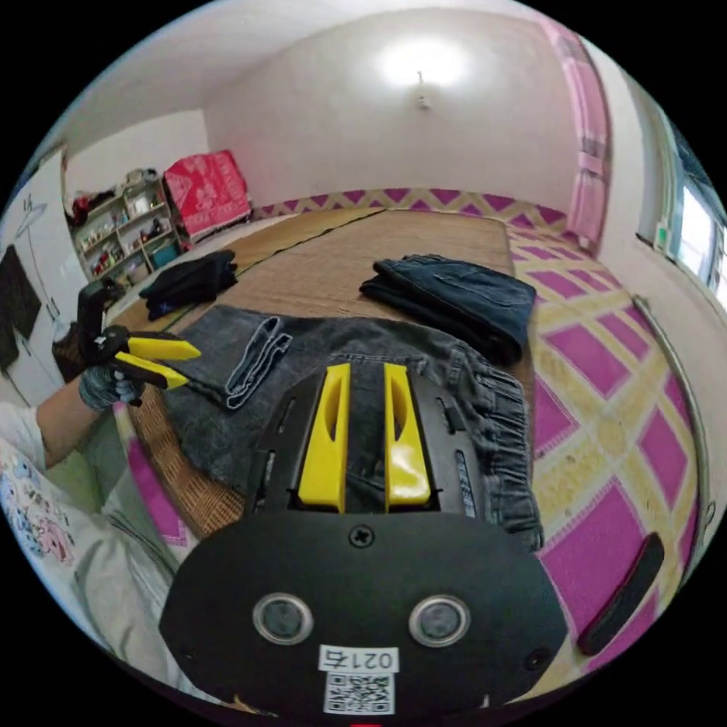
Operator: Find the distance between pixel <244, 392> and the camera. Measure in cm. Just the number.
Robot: 32.6
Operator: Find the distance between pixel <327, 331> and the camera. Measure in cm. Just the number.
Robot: 39.6
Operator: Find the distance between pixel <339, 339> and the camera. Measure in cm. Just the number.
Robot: 37.6
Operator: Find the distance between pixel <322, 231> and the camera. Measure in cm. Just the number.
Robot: 115.4
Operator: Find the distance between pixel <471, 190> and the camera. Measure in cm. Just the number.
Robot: 132.5
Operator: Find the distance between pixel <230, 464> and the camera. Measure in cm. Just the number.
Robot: 23.4
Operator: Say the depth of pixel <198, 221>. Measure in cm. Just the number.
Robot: 189.4
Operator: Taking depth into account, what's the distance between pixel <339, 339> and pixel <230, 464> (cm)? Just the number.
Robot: 25.6
